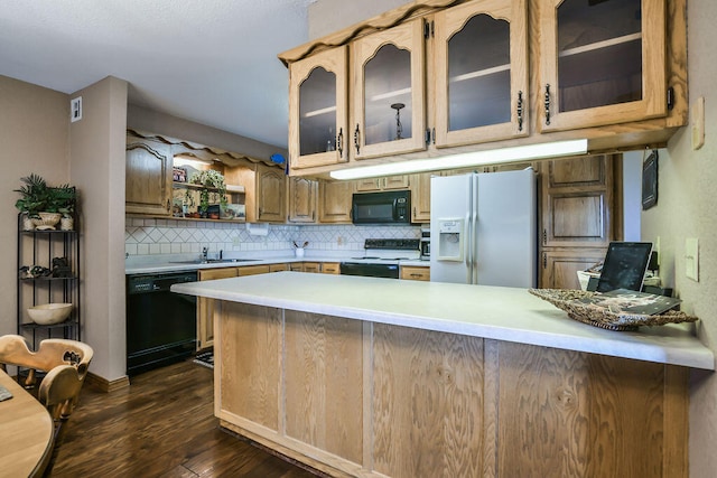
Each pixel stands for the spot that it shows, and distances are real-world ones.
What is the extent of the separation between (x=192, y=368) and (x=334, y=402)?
2.11m

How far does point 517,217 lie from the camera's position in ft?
10.2

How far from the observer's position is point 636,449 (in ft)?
3.79

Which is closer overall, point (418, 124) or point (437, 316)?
point (437, 316)

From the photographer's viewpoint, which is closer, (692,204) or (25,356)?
(692,204)

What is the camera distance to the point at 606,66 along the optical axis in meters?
1.28

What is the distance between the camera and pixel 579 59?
4.32 feet

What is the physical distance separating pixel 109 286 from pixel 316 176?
1977 millimetres

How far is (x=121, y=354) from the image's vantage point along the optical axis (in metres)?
2.90

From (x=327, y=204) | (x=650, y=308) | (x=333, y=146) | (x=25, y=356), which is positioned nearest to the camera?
(x=650, y=308)

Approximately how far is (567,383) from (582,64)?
3.73 feet

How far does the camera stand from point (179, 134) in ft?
12.9

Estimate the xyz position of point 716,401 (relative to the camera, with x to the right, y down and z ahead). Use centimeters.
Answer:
(87, 40, 88)

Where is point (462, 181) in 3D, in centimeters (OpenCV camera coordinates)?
(96, -53, 334)

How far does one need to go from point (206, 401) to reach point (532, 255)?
9.36 feet

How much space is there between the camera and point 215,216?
13.7 feet

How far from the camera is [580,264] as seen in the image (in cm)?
314

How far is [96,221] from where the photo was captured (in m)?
2.90

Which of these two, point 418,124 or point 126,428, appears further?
point 126,428

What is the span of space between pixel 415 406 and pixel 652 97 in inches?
55.2

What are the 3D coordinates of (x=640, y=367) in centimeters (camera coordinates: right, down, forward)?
(89, 41, 114)

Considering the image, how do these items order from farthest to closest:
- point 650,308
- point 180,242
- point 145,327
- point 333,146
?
1. point 180,242
2. point 145,327
3. point 333,146
4. point 650,308

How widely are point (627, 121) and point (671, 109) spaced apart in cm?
11
